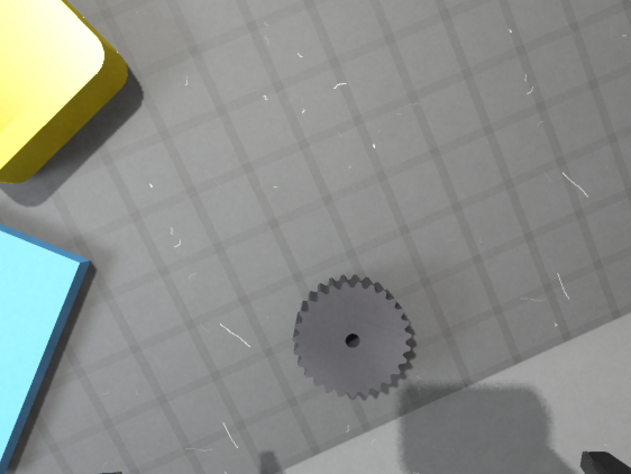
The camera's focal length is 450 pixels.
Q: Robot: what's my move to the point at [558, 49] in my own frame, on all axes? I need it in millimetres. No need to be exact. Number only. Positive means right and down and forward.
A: [+86, -100, +114]
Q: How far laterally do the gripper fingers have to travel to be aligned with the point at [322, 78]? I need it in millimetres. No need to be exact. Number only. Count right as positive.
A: -9
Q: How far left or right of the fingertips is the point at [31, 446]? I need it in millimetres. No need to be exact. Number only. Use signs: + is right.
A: -129
